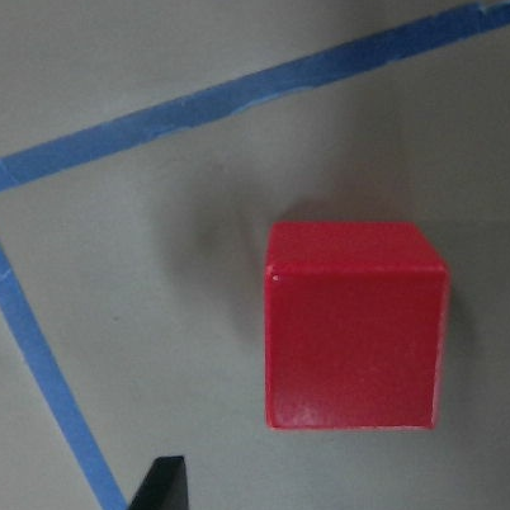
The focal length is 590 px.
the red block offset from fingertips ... Left 2 mm, up 48 mm and back 1 mm
